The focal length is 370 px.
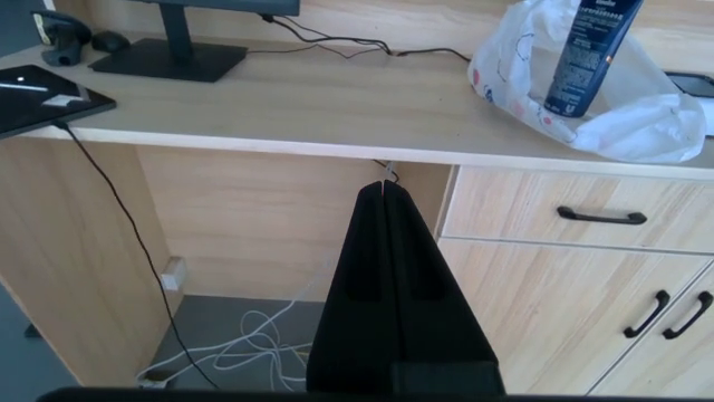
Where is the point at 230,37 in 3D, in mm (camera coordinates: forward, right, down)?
(866, -310, -421)

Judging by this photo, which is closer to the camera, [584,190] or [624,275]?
[584,190]

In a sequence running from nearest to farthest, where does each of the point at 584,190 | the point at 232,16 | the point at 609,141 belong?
the point at 609,141, the point at 584,190, the point at 232,16

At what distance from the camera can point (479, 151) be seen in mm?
489

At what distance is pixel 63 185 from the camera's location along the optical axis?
774 mm

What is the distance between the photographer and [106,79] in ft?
1.950

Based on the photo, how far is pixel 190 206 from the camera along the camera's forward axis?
1185 millimetres

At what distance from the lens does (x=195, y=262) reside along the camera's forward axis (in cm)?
135.9

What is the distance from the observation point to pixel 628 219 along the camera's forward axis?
0.567 meters

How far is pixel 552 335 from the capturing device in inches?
29.68

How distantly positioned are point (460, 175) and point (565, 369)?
602mm

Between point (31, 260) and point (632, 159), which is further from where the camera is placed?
point (31, 260)

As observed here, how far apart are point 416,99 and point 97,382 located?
1.065m

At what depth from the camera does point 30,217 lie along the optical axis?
2.296ft

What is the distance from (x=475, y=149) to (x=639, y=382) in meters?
0.788

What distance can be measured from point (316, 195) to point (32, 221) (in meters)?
0.687

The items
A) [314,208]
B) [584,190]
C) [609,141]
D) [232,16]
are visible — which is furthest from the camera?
[314,208]

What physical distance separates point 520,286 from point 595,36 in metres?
0.422

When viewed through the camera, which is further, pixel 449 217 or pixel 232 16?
pixel 232 16

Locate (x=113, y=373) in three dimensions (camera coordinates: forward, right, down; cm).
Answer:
(102.8, -70.0, 46.1)

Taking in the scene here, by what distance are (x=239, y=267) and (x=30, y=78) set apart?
92.4cm

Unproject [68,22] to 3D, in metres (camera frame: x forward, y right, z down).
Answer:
(0.696, -0.564, -0.368)

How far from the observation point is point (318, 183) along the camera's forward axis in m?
1.134
